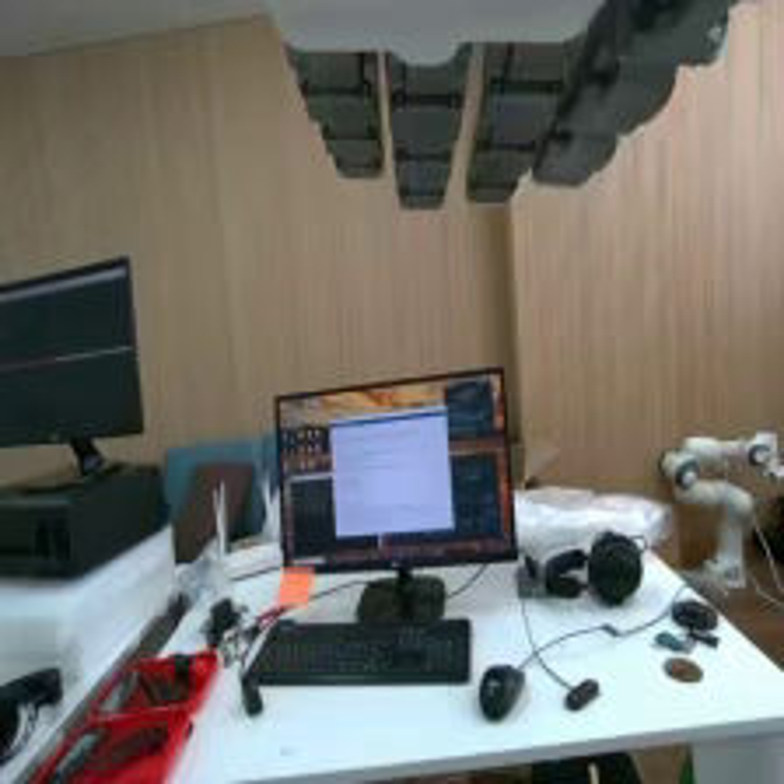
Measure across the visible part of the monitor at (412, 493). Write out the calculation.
Physical size ≈ 49.9 cm
Endpoints: (284, 503), (507, 486)
Size in the image = √((507 − 284)² + (503 − 486)²) = 224 px
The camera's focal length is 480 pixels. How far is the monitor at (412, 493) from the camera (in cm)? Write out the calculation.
Distance from the camera = focal length × physical size / size in the image = 480 × 49.9 / 224 = 106.9 cm
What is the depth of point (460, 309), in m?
2.59
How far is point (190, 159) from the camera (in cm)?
253.7
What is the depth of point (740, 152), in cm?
244.9
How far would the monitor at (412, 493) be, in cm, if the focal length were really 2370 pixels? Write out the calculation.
Distance from the camera = focal length × physical size / size in the image = 2370 × 49.9 / 224 = 528.0 cm
